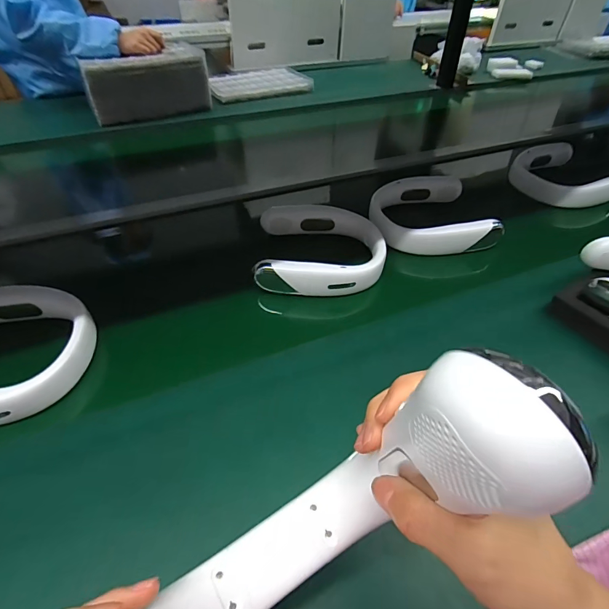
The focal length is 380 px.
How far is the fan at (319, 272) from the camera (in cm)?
60.6
